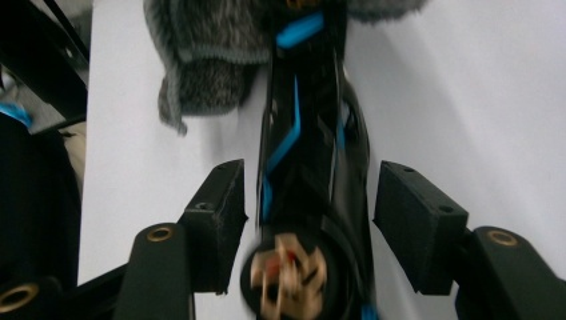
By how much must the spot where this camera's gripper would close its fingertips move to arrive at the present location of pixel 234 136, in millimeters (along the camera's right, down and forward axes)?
(-34, -19, 42)

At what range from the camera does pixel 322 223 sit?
0.245 ft

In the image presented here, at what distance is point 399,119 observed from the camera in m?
0.147

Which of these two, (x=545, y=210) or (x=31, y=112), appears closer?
(x=545, y=210)

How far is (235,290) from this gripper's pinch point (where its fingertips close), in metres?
0.057

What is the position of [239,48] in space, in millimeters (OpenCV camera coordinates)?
(-17, -43, 112)

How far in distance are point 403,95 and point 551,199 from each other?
0.079m

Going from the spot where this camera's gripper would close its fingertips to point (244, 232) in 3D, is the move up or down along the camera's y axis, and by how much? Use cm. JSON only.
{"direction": "down", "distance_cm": 2.4}

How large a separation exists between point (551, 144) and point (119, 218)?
21.0 centimetres

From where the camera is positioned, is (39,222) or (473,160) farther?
(39,222)

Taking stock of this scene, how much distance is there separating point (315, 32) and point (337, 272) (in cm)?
7.0

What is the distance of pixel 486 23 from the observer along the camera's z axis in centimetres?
16.4

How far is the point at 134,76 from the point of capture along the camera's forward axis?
17.7 cm

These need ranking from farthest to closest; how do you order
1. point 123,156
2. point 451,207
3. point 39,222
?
point 39,222 → point 123,156 → point 451,207

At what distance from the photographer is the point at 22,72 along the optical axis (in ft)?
1.207

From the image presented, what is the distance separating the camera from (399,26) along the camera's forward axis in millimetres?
169

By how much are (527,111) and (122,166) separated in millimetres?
209

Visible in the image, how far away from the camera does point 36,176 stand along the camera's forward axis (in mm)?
222

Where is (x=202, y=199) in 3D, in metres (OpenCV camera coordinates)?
(-0.020, 0.010, 0.074)

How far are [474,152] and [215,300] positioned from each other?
0.442 feet

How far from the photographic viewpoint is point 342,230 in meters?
0.076

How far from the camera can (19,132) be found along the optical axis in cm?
24.0

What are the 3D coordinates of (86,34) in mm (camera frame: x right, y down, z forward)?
(-778, -499, 1140)

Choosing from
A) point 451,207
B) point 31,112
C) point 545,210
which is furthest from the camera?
point 31,112

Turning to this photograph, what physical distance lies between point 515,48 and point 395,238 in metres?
0.142

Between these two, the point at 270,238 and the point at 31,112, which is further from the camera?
the point at 31,112

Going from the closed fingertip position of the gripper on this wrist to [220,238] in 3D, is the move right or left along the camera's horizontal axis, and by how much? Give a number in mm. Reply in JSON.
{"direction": "left", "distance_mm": 24}
